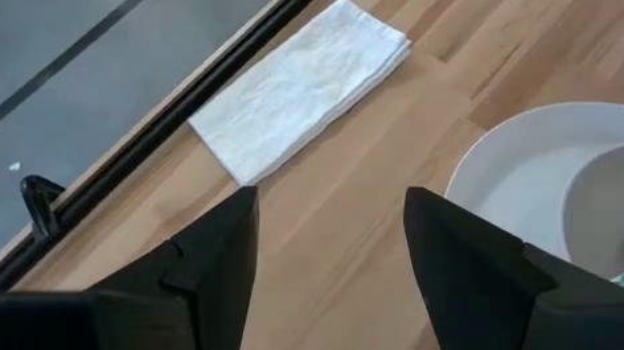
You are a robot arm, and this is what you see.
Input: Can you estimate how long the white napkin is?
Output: 0.235 m
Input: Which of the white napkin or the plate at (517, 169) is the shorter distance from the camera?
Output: the plate
